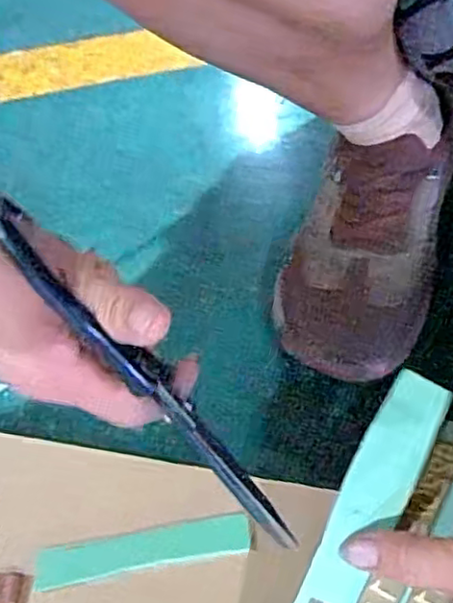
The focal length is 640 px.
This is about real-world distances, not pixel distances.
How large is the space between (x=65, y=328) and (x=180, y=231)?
0.815ft

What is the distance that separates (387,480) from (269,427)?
0.127 metres

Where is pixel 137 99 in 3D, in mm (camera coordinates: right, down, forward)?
(-84, -198, 656)

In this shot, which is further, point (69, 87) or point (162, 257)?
point (69, 87)

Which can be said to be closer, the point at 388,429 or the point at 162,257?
the point at 388,429

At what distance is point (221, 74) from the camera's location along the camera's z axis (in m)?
0.655

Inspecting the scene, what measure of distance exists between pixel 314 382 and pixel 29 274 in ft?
0.651

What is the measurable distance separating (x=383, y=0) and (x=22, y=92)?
0.515 meters

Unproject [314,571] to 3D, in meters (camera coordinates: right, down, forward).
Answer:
(0.038, 0.116, 0.268)

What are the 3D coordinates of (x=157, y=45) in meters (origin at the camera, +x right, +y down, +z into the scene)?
(-0.068, -0.267, 0.697)

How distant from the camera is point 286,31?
26.3cm

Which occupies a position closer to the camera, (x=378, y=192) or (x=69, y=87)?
(x=378, y=192)

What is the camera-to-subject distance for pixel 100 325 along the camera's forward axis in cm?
25.5

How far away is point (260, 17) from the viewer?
24.7 cm

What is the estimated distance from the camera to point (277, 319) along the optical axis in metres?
0.415

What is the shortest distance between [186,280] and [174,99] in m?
0.249

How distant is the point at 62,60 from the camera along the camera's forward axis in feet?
2.382

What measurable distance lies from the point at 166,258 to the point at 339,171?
144 millimetres

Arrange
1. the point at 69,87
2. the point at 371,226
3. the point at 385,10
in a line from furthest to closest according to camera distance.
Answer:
the point at 69,87 > the point at 371,226 > the point at 385,10

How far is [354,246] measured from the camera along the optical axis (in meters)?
0.409

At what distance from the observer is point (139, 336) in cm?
24.1

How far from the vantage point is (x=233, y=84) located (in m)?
0.648

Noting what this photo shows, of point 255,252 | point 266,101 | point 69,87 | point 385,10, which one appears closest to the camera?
point 385,10
